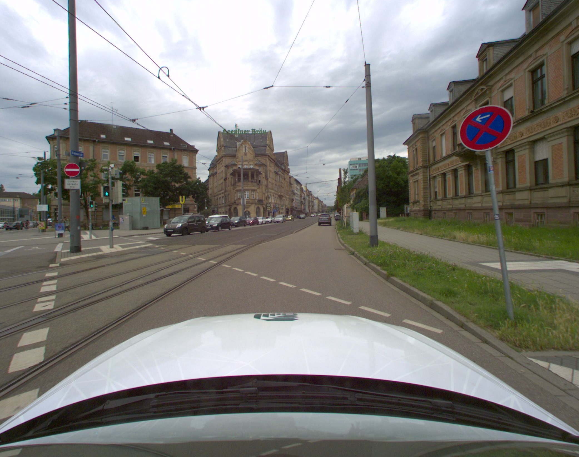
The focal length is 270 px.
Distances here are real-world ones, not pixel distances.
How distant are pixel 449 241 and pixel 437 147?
71.8 feet

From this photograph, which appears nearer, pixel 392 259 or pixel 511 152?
pixel 392 259

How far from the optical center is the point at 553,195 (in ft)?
49.4

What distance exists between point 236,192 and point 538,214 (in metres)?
57.0

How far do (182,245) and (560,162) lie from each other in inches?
781

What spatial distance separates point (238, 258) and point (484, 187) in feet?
70.0

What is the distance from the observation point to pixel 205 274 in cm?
680

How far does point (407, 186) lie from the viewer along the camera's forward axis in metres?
46.9

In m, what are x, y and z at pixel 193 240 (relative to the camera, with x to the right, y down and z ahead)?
(-6.45, 0.73, 17.39)

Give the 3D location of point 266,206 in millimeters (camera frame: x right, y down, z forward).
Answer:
(-6655, -5995, 74055)

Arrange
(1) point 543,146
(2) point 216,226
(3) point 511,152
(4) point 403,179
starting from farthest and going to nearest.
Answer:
1. (4) point 403,179
2. (2) point 216,226
3. (3) point 511,152
4. (1) point 543,146

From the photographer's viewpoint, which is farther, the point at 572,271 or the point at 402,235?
the point at 402,235

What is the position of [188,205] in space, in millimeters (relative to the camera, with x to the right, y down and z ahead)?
(-21485, -4838, 54948)

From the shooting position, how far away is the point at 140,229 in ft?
107

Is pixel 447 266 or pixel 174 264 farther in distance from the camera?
pixel 174 264

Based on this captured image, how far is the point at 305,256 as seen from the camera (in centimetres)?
986

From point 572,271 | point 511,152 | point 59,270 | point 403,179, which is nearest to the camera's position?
point 572,271

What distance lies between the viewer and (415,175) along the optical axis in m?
35.7

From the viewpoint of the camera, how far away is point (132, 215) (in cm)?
3246

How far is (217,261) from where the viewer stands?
28.6ft

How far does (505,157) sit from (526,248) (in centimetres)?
1368

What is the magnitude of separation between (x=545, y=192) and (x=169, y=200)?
153ft

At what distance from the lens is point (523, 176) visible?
1735cm
